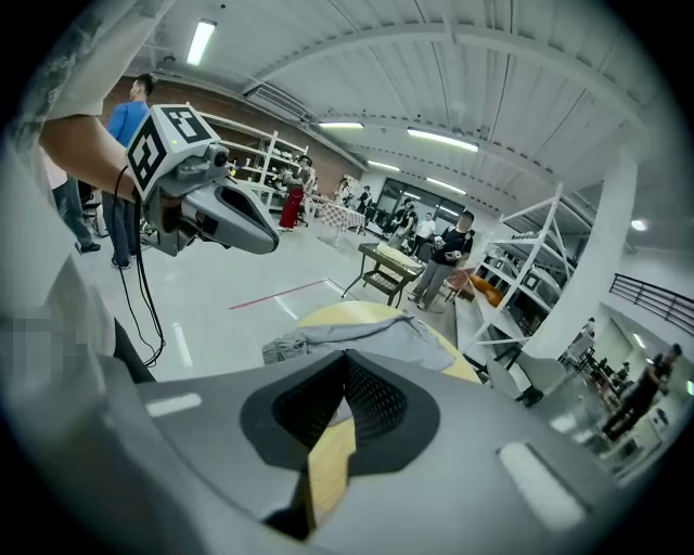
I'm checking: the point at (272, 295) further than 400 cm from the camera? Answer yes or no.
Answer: No.
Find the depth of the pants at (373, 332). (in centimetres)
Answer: Approximately 38.8 cm.
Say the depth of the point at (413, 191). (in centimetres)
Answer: Approximately 513.7 cm.
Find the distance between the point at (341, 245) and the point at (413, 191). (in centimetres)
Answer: Approximately 363.5 cm.
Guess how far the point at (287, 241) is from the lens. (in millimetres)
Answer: Approximately 2735 mm.
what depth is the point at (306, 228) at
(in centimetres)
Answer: Approximately 384.5 cm.
